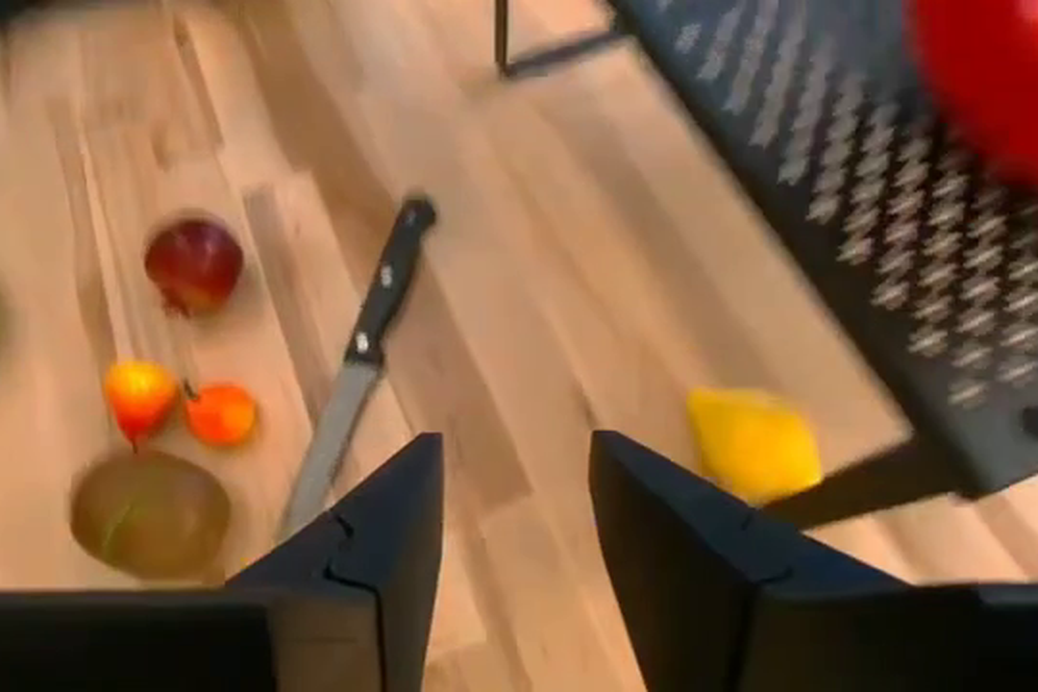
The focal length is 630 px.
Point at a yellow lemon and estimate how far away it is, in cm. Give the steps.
Position in the image: (752, 433)
Endpoints: (742, 390), (771, 500)
Span in pixels = √((771 − 742)² + (500 − 390)²) = 114 px
Real span ≈ 4.8 cm
Depth = focal length × real span / span in pixels = 630 × 4.8 / 114 = 26.5 cm
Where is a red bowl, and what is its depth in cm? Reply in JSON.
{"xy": [990, 45], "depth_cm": 15.5}
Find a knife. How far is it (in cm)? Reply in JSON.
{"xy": [360, 373], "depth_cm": 31.6}
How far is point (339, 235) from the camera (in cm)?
35.9
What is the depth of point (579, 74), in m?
0.399
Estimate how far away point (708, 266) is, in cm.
33.7
